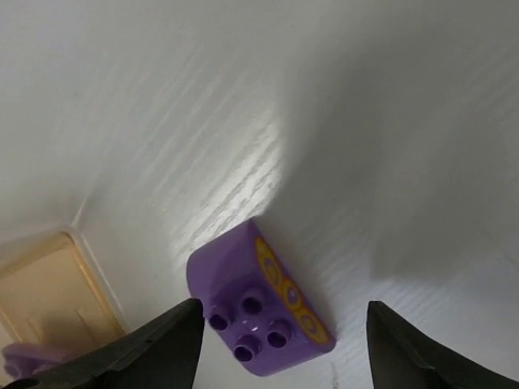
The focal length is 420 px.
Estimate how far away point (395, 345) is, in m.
0.102
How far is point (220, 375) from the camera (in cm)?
19.8
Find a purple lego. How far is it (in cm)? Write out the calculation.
Location: (272, 330)
Edge pixels: (210, 241), (295, 364)
Size in the image = sqrt((295 - 210)^2 + (364 - 241)^2) = 150 px
True size: about 6.0 cm
Distance = focal length * true size / size in the image = 420 * 6.0 / 150 = 16.8 cm
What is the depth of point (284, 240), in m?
0.160
